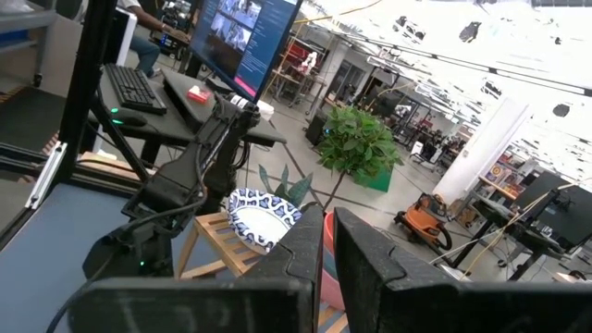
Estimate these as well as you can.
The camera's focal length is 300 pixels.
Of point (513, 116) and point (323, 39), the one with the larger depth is point (323, 39).
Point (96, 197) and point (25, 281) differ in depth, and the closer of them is point (25, 281).
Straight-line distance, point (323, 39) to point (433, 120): 2.19 meters.
